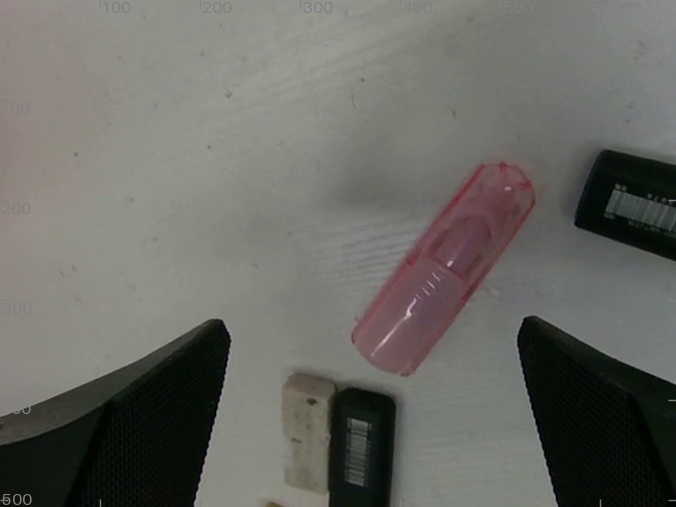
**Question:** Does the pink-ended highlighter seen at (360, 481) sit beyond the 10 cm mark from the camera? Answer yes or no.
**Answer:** yes

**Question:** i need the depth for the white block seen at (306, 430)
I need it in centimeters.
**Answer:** approximately 21.8 cm

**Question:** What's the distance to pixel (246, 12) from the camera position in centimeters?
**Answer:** approximately 17.0 cm

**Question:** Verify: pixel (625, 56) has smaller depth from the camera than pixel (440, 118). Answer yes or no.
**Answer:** yes

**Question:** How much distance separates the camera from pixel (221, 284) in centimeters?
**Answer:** approximately 21.7 cm

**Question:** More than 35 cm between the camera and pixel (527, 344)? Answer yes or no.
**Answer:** no

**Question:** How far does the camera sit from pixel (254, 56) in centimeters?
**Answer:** approximately 17.5 cm

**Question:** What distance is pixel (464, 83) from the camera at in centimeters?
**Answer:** approximately 15.4 cm

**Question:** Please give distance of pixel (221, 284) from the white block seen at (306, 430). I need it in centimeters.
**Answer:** approximately 6.9 cm

